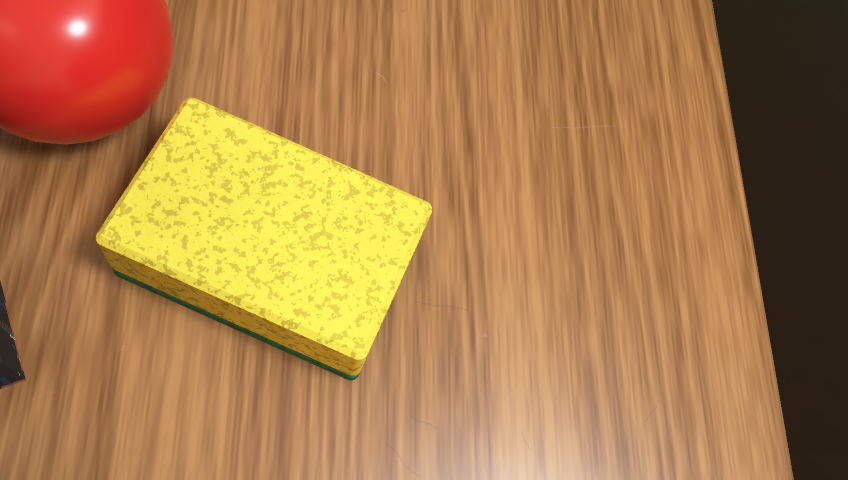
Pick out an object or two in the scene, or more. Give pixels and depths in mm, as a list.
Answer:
- sponge (265, 237): 242 mm

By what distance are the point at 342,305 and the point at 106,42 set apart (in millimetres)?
102

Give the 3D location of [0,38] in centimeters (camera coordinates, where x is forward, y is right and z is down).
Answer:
(22.2, -11.7, -5.6)

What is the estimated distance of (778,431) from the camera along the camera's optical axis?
27.9 centimetres

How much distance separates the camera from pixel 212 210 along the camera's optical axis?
0.24 meters

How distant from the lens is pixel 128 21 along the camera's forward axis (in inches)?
9.32

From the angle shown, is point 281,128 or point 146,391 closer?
point 146,391

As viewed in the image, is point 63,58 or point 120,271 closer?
point 63,58

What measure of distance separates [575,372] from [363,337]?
0.268 ft

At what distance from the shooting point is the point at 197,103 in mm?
255

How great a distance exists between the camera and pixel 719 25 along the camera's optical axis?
62.2 cm

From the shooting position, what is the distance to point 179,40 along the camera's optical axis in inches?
11.75

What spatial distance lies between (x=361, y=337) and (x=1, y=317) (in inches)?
4.25

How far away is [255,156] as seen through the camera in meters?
0.25

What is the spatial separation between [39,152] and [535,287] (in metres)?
0.18

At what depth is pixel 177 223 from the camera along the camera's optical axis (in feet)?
0.79

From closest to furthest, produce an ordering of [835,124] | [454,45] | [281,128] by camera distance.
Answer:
[281,128] → [454,45] → [835,124]

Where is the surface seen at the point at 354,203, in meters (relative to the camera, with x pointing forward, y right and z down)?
(0.251, -0.022, -0.011)
